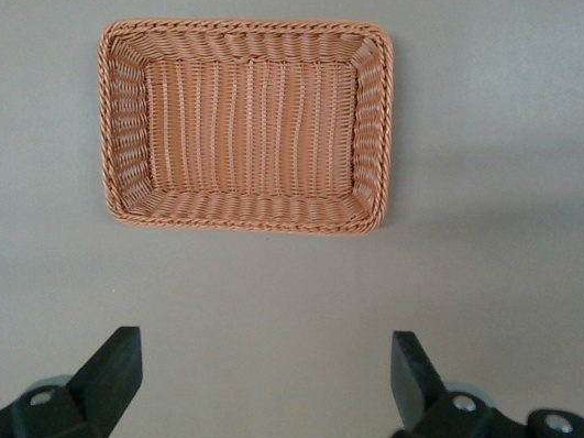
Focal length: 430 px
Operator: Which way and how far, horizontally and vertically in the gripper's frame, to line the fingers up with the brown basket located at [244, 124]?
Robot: Left 54 millimeters, up 116 millimeters.
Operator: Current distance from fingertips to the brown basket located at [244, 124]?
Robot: 423 millimeters.
